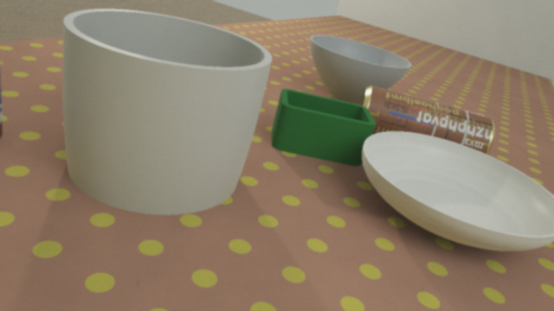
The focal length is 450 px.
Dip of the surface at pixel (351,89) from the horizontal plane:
49°
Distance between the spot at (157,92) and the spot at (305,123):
6.9 inches
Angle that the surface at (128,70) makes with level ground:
90°
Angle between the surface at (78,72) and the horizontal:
89°
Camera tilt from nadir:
65°
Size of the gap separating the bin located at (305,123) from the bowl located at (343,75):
4.1 inches
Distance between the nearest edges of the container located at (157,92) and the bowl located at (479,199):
3.4 inches
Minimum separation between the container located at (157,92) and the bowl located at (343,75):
8.5 inches
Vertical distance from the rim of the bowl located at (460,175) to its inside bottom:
1.2 inches
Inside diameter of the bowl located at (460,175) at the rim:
5.9 inches
